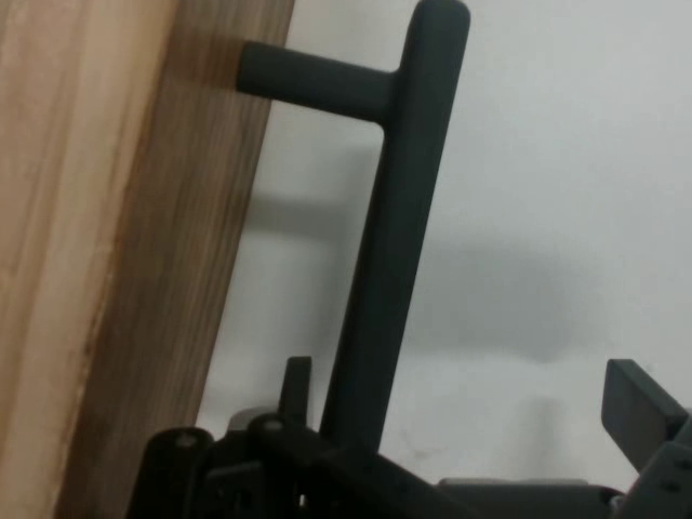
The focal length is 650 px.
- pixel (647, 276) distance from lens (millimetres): 240
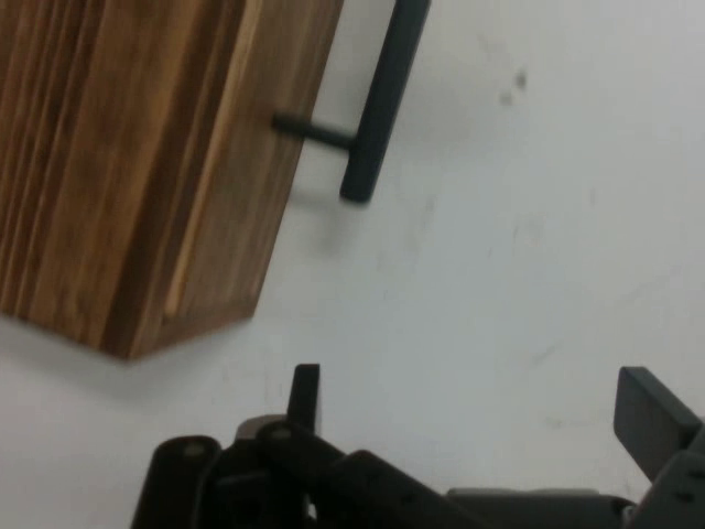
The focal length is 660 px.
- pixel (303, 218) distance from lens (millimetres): 392
